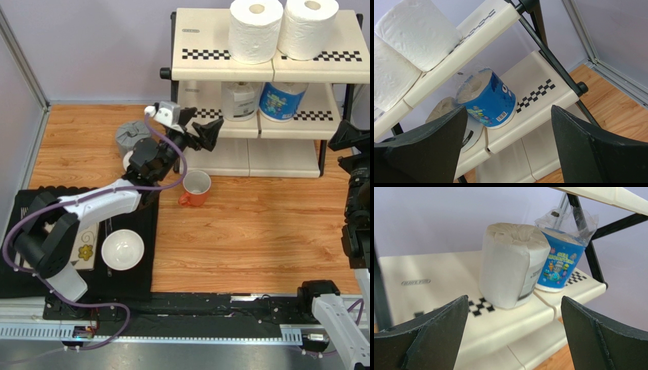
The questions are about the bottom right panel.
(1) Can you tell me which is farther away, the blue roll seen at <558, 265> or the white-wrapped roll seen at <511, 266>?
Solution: The blue roll is the farther one.
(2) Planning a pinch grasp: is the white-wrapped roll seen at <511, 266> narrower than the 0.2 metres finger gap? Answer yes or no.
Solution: Yes
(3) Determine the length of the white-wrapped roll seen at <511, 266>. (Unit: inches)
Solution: 5.5 inches end to end.
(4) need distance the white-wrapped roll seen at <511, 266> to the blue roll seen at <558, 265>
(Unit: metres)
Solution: Just about 0.123 metres.
